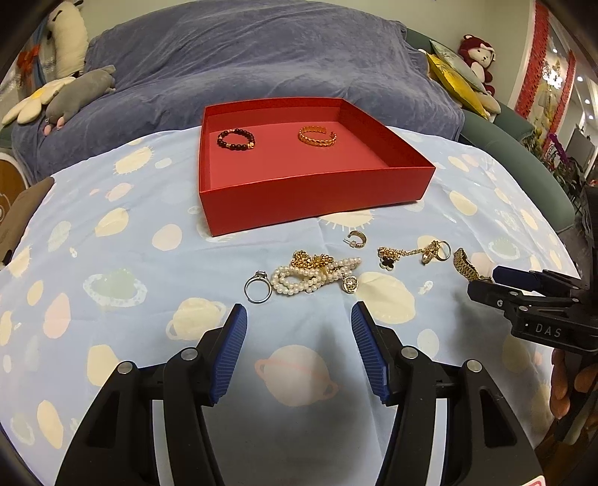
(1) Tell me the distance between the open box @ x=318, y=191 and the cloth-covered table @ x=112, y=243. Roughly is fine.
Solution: 21 cm
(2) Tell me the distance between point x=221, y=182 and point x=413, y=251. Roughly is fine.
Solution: 22 cm
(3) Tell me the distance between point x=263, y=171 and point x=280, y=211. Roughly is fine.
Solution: 9 cm
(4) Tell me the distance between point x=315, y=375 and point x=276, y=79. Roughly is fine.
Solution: 87 cm
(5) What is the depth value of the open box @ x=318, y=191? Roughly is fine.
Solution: 19 cm
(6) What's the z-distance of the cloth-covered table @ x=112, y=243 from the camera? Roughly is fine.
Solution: 17 cm
